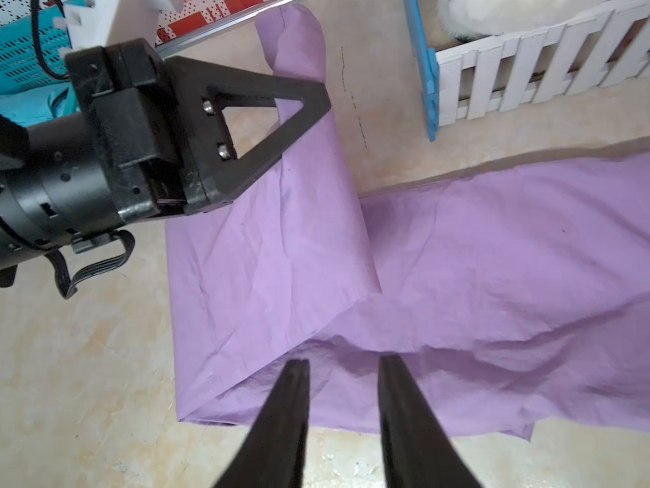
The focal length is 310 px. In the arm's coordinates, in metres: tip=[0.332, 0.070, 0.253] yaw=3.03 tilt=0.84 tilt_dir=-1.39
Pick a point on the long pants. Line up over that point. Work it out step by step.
Long pants: at (519, 267)
Spot straight below the gripper: (410, 341)
Offset right in the picture ~ 0.105 m
Offset up in the picture ~ 0.063 m
Picture right, in the arm's axes = (cos(yaw), sin(yaw)) = (cos(3.03), sin(3.03)) = (-0.994, 0.111)
Picture up, in the arm's axes = (-sin(yaw), cos(yaw)) = (-0.111, -0.994)
Move = offset right * picture right + offset up * picture up = 0.105 * (-0.994, 0.111) + 0.063 * (-0.111, -0.994) = (-0.111, -0.051) m
Target = tip + move = (0.332, 0.070) + (-0.111, -0.051) = (0.221, 0.019) m
Distance to move = sqrt((-0.111)**2 + (-0.051)**2) = 0.122 m
Lined up before moving (within 0.02 m)? 0.122 >= 0.02, so no
